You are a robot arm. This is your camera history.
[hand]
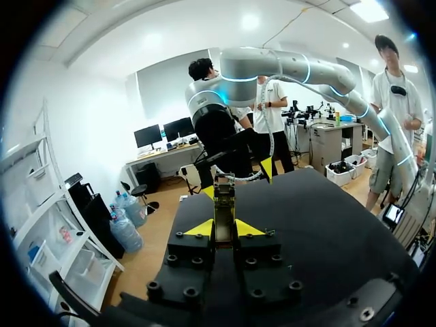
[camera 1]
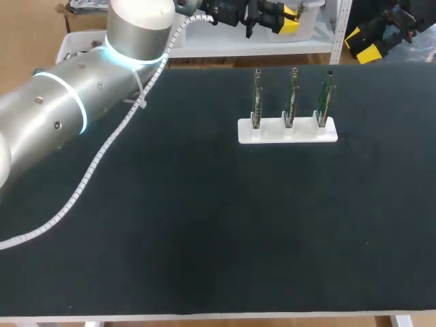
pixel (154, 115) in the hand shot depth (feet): 8.7
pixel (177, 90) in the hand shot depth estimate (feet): 8.2
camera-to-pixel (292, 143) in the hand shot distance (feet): 8.0
